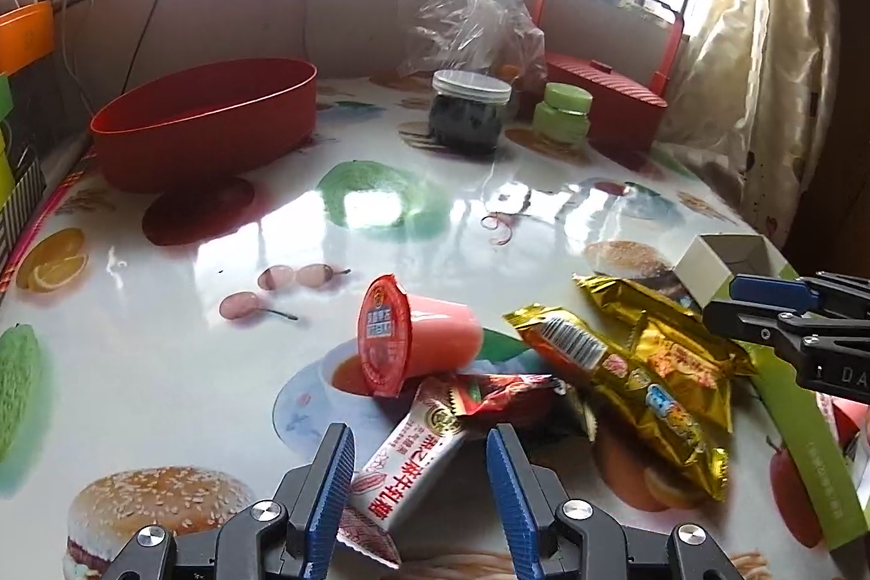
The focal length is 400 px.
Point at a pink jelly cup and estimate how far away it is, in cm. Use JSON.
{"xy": [407, 336], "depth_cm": 13.3}
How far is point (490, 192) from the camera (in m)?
0.274
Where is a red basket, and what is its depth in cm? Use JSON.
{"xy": [221, 118], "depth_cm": 21.5}
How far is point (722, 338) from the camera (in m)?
0.176
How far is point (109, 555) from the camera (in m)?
0.098
